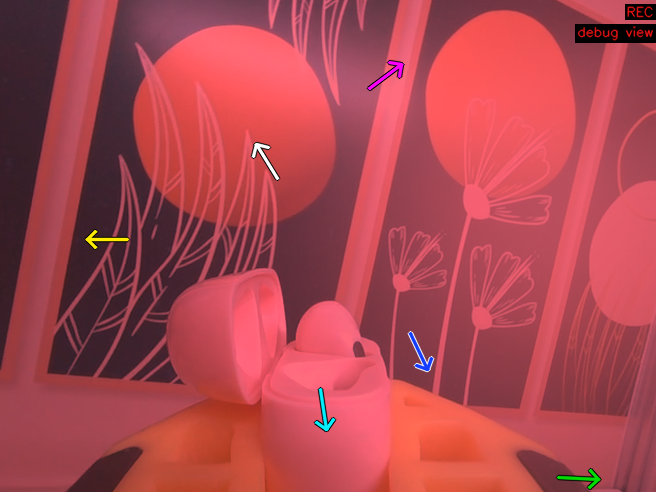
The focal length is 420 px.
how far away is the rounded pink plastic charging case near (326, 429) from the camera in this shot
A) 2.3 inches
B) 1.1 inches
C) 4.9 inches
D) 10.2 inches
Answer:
A
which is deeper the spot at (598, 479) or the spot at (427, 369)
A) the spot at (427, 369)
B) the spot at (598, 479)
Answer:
B
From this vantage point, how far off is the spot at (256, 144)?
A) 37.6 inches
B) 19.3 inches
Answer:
B
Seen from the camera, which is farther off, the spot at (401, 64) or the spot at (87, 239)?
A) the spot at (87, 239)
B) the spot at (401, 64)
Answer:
B
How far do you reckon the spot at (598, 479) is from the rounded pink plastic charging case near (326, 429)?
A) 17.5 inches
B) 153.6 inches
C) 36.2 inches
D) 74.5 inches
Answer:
C
